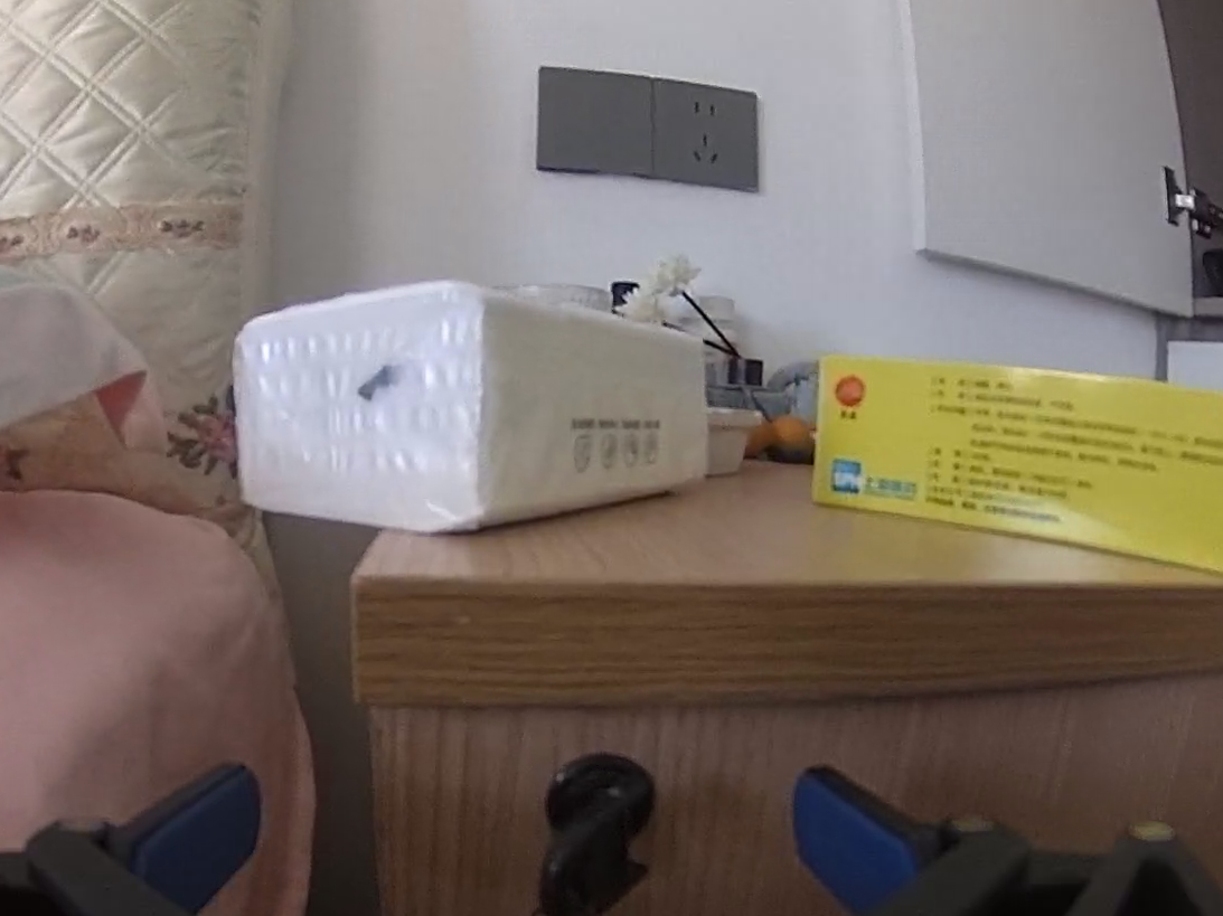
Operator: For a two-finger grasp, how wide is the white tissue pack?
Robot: 2 inches.
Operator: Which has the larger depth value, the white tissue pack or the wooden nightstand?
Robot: The white tissue pack.
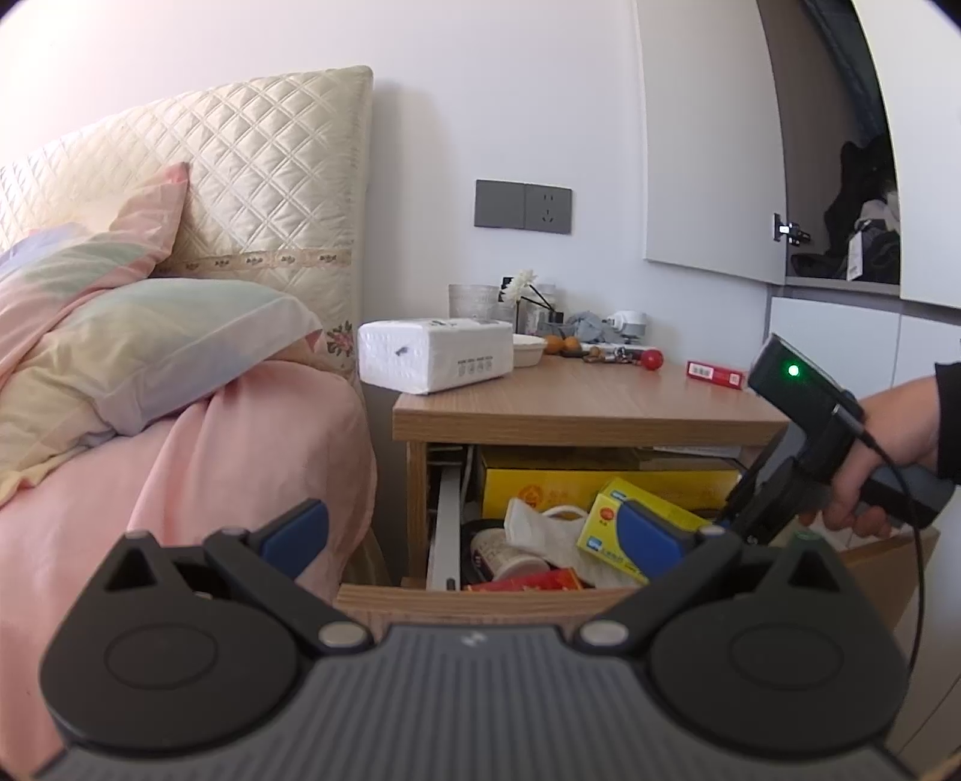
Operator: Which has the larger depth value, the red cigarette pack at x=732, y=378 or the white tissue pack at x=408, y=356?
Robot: The red cigarette pack.
